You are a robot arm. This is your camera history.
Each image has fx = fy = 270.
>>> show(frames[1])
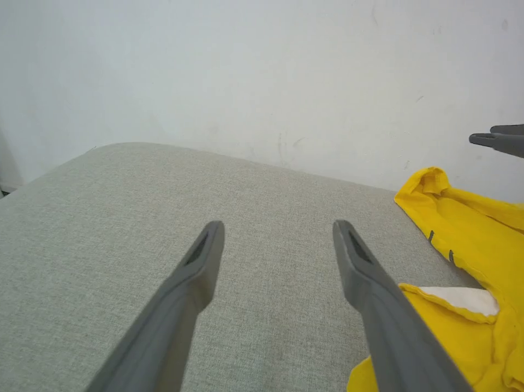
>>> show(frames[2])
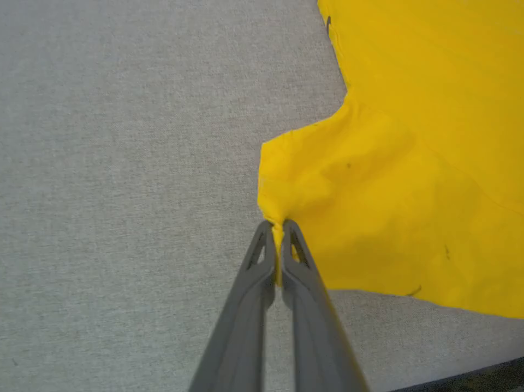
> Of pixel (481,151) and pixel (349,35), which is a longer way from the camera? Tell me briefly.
Pixel (349,35), I'd say.
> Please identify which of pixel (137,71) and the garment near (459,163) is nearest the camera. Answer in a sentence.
The garment near (459,163) is closest.
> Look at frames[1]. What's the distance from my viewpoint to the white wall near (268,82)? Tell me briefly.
Roughly 517 mm from the viewpoint.
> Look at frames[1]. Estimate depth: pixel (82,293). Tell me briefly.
214 mm or so.
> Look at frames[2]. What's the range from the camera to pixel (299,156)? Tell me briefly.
Roughly 158 mm.
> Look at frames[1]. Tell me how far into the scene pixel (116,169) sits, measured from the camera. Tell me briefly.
Approximately 380 mm.
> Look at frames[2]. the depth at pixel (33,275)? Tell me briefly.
Approximately 170 mm.
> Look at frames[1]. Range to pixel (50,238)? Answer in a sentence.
I'd say 262 mm.
